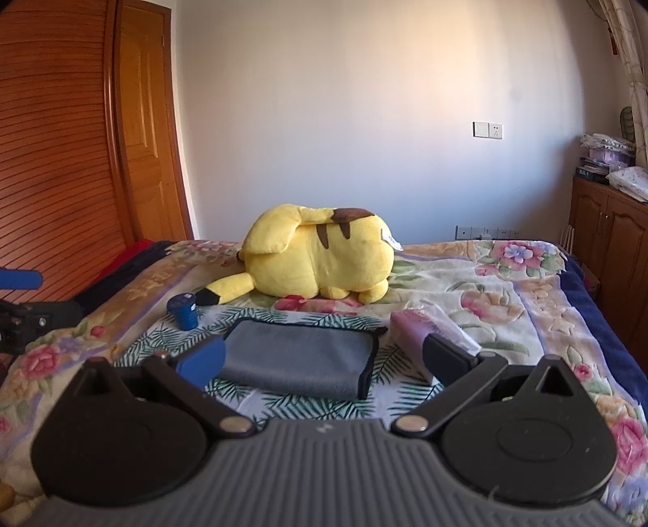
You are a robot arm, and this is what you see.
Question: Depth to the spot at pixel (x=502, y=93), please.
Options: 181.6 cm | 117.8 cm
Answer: 117.8 cm

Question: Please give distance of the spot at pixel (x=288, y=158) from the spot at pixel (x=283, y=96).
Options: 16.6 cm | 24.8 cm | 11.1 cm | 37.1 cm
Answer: 37.1 cm

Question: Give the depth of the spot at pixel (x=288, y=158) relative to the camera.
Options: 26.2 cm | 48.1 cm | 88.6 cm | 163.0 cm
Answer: 163.0 cm

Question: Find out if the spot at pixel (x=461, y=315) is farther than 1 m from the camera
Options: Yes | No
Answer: No

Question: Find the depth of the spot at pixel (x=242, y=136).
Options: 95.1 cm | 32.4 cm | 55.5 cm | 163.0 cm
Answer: 163.0 cm

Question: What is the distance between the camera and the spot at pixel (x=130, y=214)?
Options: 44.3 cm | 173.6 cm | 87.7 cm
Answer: 87.7 cm

